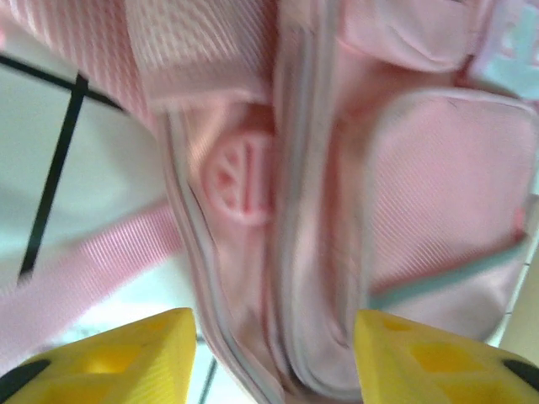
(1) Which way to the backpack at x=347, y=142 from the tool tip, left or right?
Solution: Easy: right.
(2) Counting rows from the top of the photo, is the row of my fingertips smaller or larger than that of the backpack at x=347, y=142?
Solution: The row number is larger for the fingertips.
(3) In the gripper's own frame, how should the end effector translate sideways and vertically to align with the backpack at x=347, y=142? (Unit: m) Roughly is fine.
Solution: Move 0.03 metres right and 0.03 metres up.
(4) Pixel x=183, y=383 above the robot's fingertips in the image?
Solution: No.
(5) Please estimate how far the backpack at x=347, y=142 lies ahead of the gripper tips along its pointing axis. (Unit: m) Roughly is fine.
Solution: 0.07 metres along the approach axis.
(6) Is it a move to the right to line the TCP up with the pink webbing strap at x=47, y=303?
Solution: no
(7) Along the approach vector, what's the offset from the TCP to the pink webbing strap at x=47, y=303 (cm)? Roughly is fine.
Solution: Estimated 3 centimetres.
